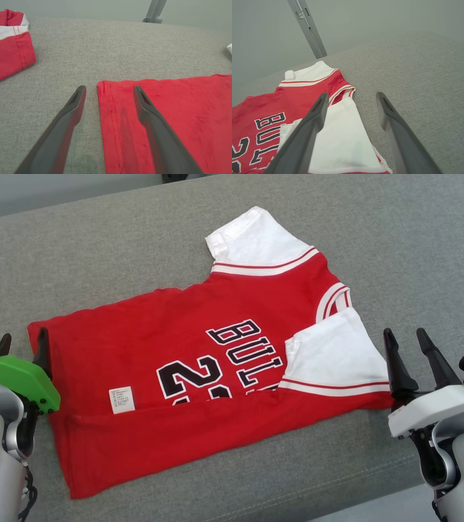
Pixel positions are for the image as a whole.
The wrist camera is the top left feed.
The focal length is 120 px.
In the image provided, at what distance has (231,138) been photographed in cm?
14.1

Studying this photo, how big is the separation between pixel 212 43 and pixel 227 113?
0.171m

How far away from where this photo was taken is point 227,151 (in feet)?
0.439

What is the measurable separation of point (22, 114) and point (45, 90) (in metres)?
0.035

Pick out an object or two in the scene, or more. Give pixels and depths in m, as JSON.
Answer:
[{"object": "garment", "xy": [181, 116], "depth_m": 0.146}, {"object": "bare grey cushion", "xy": [96, 48], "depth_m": 0.189}]

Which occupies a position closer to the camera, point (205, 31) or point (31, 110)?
point (31, 110)

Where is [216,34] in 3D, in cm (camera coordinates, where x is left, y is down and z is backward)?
(-23.1, -12.2, -27.8)

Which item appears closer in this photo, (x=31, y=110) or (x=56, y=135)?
(x=56, y=135)

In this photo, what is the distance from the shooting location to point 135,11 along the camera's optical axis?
1.594 ft

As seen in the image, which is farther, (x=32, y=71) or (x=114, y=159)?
(x=32, y=71)

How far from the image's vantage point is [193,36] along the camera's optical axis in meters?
0.257

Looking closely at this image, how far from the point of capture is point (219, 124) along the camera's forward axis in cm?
14.7

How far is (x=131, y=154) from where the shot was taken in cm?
11.8

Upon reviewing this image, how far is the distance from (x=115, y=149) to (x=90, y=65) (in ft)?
0.364

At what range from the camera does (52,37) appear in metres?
0.189

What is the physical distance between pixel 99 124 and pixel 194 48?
0.227 meters

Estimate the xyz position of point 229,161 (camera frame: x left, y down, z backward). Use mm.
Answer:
(-120, 79, -129)

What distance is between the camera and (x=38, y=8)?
389 millimetres
